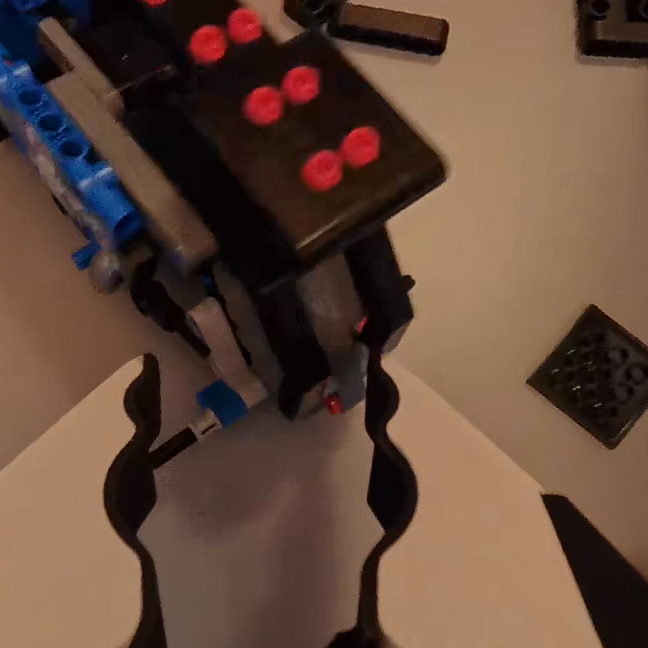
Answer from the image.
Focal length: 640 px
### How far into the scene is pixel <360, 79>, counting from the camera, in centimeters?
About 12.6 centimeters from the camera.

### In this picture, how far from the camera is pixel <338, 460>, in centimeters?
Close to 18.7 centimeters.

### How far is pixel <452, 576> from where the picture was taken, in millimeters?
Approximately 77 millimeters.

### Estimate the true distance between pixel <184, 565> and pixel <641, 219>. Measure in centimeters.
Around 17.9 centimeters, point to point.

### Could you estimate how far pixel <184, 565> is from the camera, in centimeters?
Its depth is about 17.3 centimeters.

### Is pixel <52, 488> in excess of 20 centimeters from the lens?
No.

